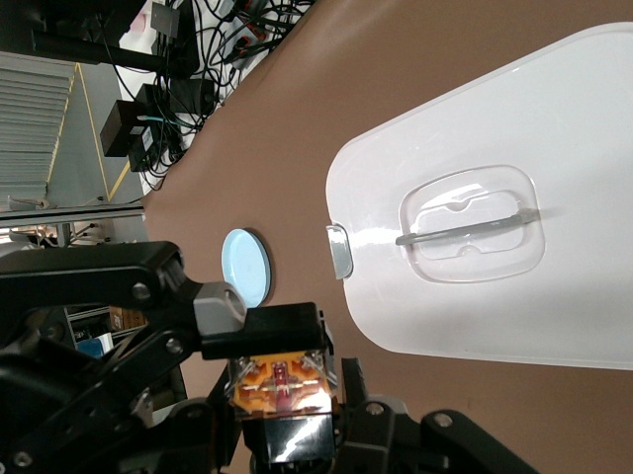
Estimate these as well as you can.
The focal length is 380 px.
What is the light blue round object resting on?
It is resting on the brown surface.

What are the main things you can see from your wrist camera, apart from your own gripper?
White lidded container, light blue round object, brown surface, black cables and boxes

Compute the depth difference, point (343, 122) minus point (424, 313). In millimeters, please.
241 millimeters.

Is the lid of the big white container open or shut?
The lid is shut.

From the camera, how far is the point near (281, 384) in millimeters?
116 millimeters.

